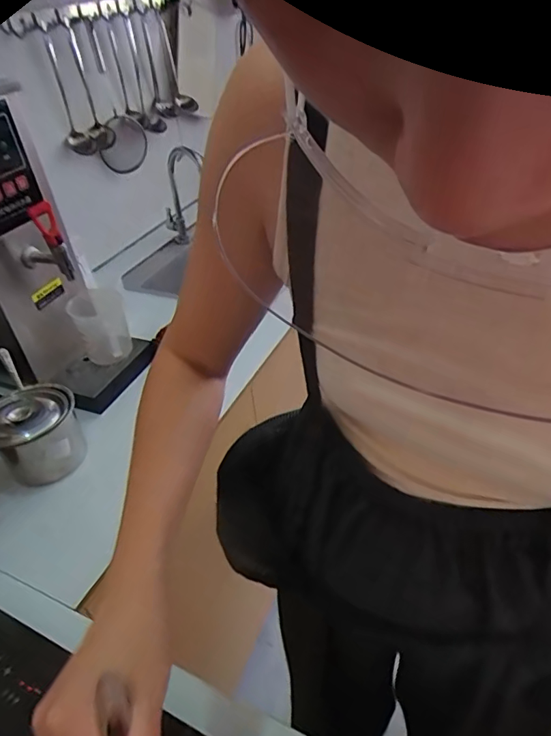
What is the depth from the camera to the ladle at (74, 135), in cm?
112.1
